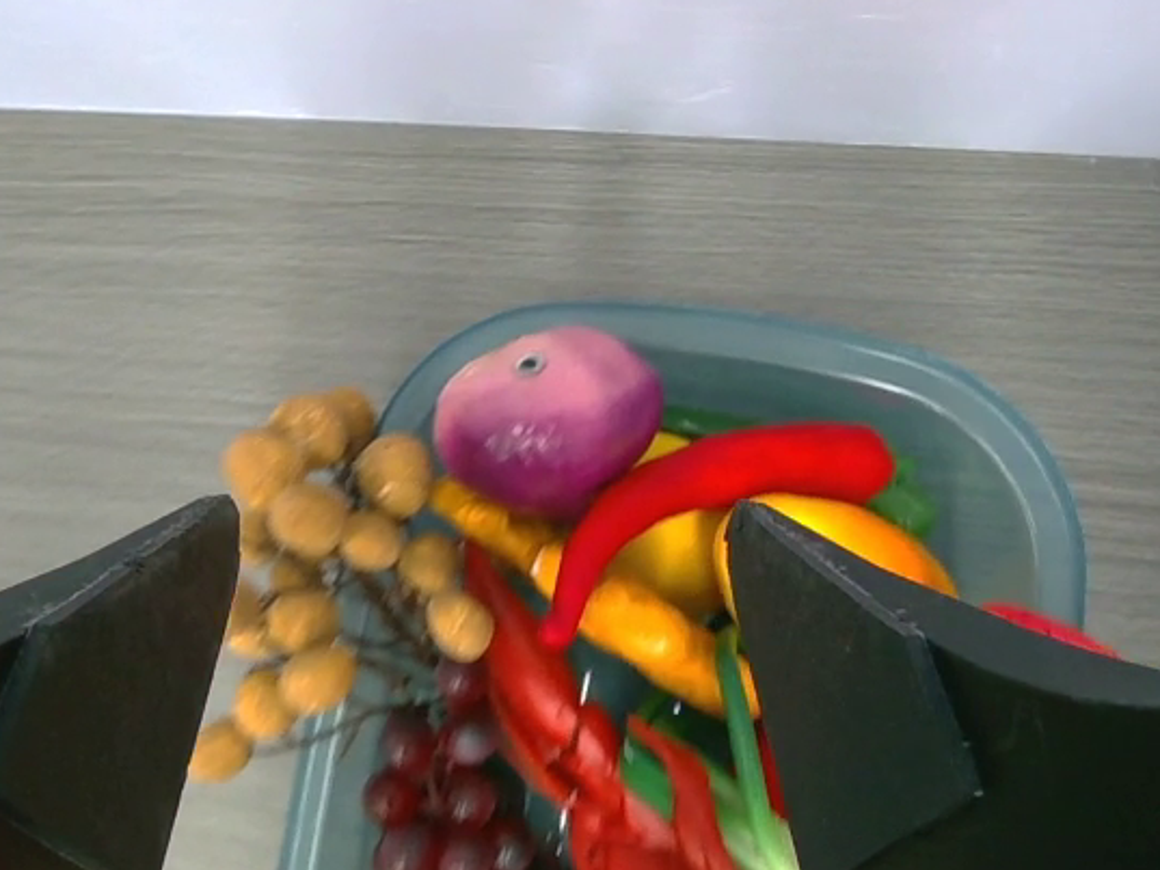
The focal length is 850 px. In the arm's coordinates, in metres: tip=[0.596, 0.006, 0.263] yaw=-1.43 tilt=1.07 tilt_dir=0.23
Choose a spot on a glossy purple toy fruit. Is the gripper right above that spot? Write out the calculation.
Glossy purple toy fruit: pixel (549, 415)
Where the gripper would land: (543, 550)
Error right in the image ≈ 0.005 m
Error up in the image ≈ 0.040 m
Image right, in the arm's axes = (cos(yaw), sin(yaw)) = (cos(-1.43), sin(-1.43)) = (0.140, -0.990)
Image up, in the arm's axes = (-sin(yaw), cos(yaw)) = (0.990, 0.140)
Move = error right × image right + error up × image up = 0.005 × (0.140, -0.990) + 0.040 × (0.990, 0.140) = (0.040, 0.001) m
Target = tip + move = (0.596, 0.006) + (0.040, 0.001) = (0.636, 0.007) m
Distance to move = √(0.040² + 0.001²) = 0.040 m
Lined up (within 0.02 m)? 0.040 ≥ 0.02, so no
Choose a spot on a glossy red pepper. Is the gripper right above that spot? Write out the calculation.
Glossy red pepper: pixel (839, 463)
Where the gripper would land: (543, 550)
Error right in the image ≈ 0.102 m
Error up in the image ≈ 0.032 m
Image right, in the arm's axes = (cos(yaw), sin(yaw)) = (cos(-1.43), sin(-1.43)) = (0.140, -0.990)
Image up, in the arm's axes = (-sin(yaw), cos(yaw)) = (0.990, 0.140)
Move = error right × image right + error up × image up = 0.102 × (0.140, -0.990) + 0.032 × (0.990, 0.140) = (0.046, -0.096) m
Target = tip + move = (0.596, 0.006) + (0.046, -0.096) = (0.642, -0.090) m
Distance to move = √(0.046² + (-0.096)²) = 0.106 m
Lined up (within 0.02 m)? 0.106 ≥ 0.02, so no
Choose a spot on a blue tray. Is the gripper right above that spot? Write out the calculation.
Blue tray: pixel (1012, 545)
Where the gripper would land: (543, 550)
Error right in the image ≈ 0.161 m
Error up in the image ≈ 0.004 m
Image right, in the arm's axes = (cos(yaw), sin(yaw)) = (cos(-1.43), sin(-1.43)) = (0.140, -0.990)
Image up, in the arm's axes = (-sin(yaw), cos(yaw)) = (0.990, 0.140)
Move = error right × image right + error up × image up = 0.161 × (0.140, -0.990) + 0.004 × (0.990, 0.140) = (0.027, -0.159) m
Target = tip + move = (0.596, 0.006) + (0.027, -0.159) = (0.623, -0.153) m
Distance to move = √(0.027² + (-0.159)²) = 0.161 m
Lined up (within 0.02 m)? 0.161 ≥ 0.02, so no
